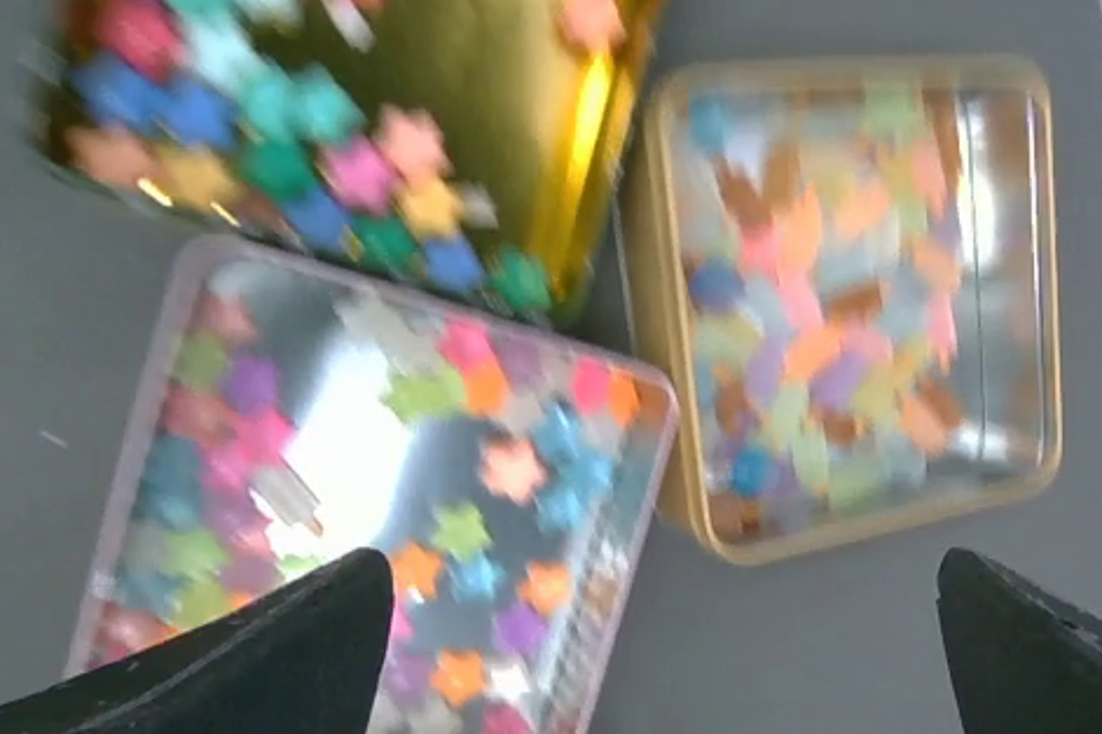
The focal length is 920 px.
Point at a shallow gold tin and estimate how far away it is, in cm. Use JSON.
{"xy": [1044, 277], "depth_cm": 45.3}
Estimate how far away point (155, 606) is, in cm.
32.2
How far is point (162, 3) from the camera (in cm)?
29.2
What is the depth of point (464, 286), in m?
0.343
